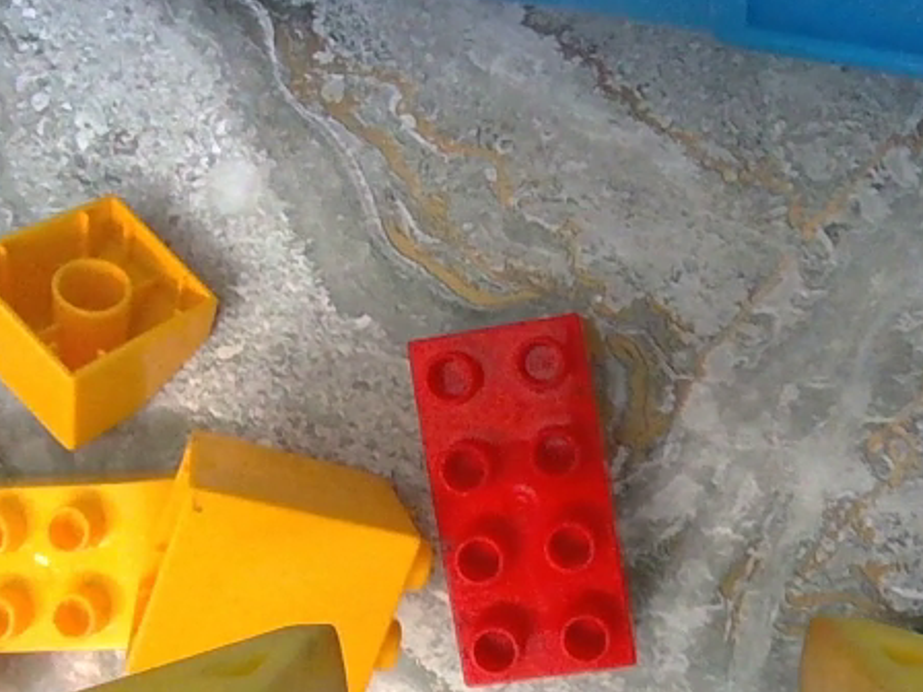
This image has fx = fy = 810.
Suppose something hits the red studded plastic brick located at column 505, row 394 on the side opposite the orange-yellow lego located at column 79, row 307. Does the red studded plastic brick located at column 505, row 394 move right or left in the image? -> Left
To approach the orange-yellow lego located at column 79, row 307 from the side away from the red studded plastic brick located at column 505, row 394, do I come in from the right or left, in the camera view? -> Left
